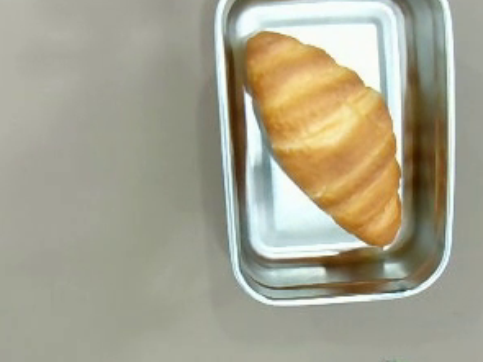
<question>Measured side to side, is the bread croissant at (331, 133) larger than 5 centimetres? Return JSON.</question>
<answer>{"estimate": true}</answer>
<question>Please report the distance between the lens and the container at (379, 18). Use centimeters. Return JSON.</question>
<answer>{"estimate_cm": 33.5}</answer>
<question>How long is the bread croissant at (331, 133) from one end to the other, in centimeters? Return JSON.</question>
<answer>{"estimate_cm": 12.7}</answer>
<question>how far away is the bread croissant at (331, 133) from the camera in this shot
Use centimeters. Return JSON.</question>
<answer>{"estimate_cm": 30.9}</answer>
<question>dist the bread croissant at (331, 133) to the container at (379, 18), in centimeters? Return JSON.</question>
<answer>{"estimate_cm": 8.9}</answer>
